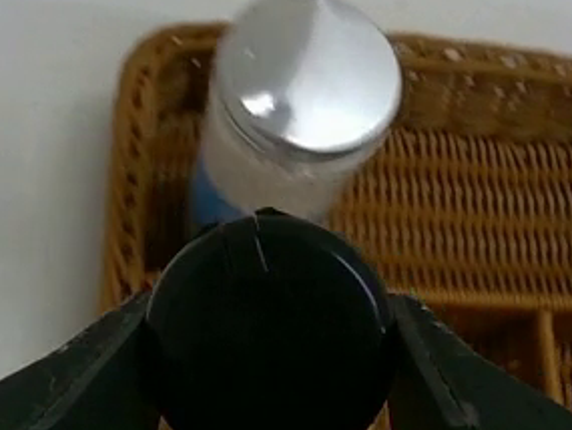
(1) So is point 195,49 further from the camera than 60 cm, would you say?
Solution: No
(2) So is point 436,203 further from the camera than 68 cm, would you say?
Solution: No
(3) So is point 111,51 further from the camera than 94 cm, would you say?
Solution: No
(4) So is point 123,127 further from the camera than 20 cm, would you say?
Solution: Yes
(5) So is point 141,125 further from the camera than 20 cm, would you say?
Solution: Yes
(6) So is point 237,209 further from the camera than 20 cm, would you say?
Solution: Yes
